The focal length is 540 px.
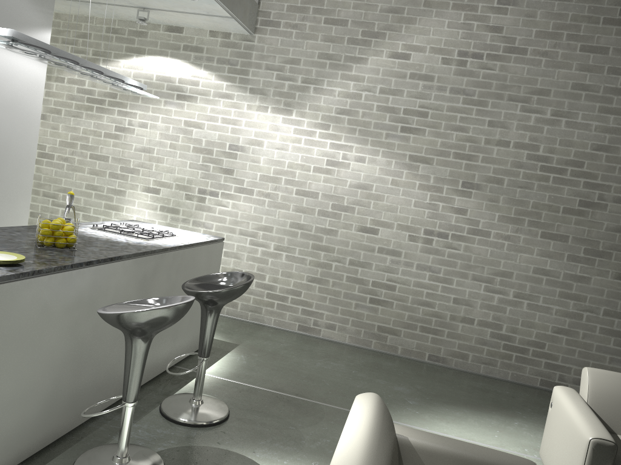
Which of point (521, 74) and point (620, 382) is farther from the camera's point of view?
point (521, 74)

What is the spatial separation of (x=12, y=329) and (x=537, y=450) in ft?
11.2

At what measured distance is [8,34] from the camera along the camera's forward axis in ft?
9.46

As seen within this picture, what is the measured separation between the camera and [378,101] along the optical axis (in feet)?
17.6

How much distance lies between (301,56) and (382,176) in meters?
1.48

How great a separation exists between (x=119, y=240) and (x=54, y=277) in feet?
3.57

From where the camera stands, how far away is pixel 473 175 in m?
5.20

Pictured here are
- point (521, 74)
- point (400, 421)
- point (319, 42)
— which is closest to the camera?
point (400, 421)

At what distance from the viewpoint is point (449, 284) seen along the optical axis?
5.31 metres

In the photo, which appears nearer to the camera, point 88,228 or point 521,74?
point 88,228

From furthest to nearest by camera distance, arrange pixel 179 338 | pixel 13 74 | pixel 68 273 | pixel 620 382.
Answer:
pixel 13 74, pixel 179 338, pixel 620 382, pixel 68 273

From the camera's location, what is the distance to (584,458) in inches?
111

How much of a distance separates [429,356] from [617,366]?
172 centimetres

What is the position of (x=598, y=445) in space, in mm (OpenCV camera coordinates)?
(1487, 1099, 2774)

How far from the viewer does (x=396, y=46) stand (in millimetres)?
5293

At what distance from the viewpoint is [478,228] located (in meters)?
5.22

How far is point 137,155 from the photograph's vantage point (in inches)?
234

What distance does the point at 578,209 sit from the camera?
502cm

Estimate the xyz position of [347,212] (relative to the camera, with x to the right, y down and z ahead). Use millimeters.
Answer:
(374, -207, 5483)

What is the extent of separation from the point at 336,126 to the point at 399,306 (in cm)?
193

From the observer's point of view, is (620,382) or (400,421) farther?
(400,421)

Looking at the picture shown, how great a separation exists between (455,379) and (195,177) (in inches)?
132

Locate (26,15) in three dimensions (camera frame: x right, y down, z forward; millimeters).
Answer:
(-2404, -1839, 4550)
